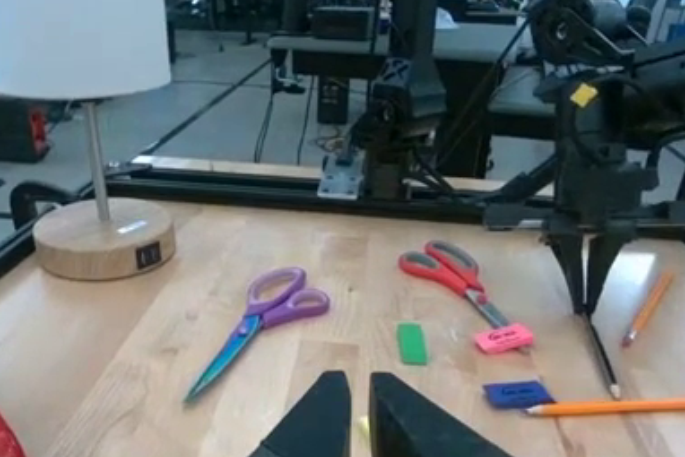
Prompt: Which side edge of the image is the pink eraser seen at <508, 337> not close to, right or left?
Response: Left

Prompt: Suppose the green eraser seen at <413, 344> and the purple-teal scissors swapped positions. From the camera's view, which side of the green eraser seen at <413, 344> would the purple-teal scissors sit on, left or right?
Response: Right

Prompt: If the arm swaps the places of the pink eraser seen at <508, 337> and the purple-teal scissors, which way does the pink eraser seen at <508, 337> travel in the image, left or right?
Response: Left

Prompt: Is the gripper's right side, from the camera's view, the side facing the blue eraser seen at <515, 395>?
Response: Yes

